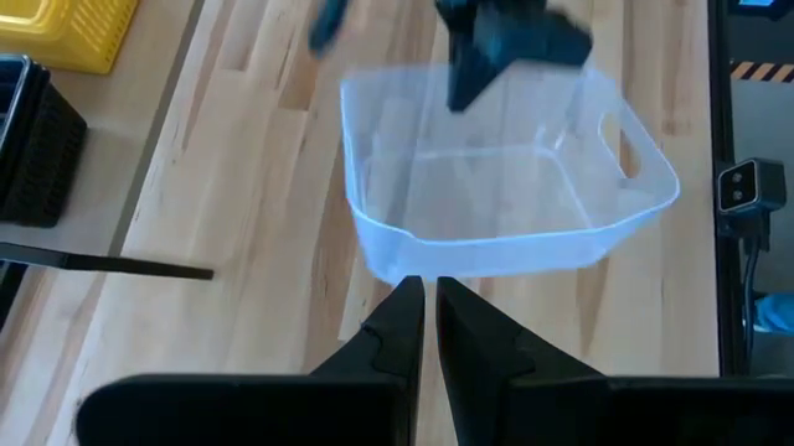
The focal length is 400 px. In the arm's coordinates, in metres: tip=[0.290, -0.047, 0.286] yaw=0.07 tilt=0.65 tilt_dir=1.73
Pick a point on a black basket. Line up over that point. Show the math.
Black basket: pixel (42, 136)
Where the gripper would land: (433, 334)
Gap right in the image ≈ -0.263 m
Gap up in the image ≈ 0.125 m
Image right, in the arm's axes = (cos(yaw), sin(yaw)) = (cos(0.07), sin(0.07)) = (0.998, 0.070)
Image up, in the arm's axes = (-sin(yaw), cos(yaw)) = (-0.070, 0.998)
Move = gap right · image right + gap up · image up = -0.263 · (0.998, 0.070) + 0.125 · (-0.070, 0.998) = (-0.271, 0.106) m
Goal = tip + move = (0.290, -0.047) + (-0.271, 0.106) = (0.019, 0.059) m
Length of the move = √((-0.271)² + 0.106²) = 0.291 m
Lined up to begin with (within 0.02 m)? 0.291 ≥ 0.02, so no
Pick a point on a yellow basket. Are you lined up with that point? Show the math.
Yellow basket: pixel (67, 32)
Where the gripper would land: (433, 334)
Gap right in the image ≈ -0.254 m
Gap up in the image ≈ 0.200 m
Image right, in the arm's axes = (cos(yaw), sin(yaw)) = (cos(0.07), sin(0.07)) = (0.998, 0.070)
Image up, in the arm's axes = (-sin(yaw), cos(yaw)) = (-0.070, 0.998)
Move = gap right · image right + gap up · image up = -0.254 · (0.998, 0.070) + 0.200 · (-0.070, 0.998) = (-0.267, 0.182) m
Goal = tip + move = (0.290, -0.047) + (-0.267, 0.182) = (0.023, 0.135) m
Length of the move = √((-0.267)² + 0.182²) = 0.323 m
Lined up (within 0.02 m)? 0.323 ≥ 0.02, so no
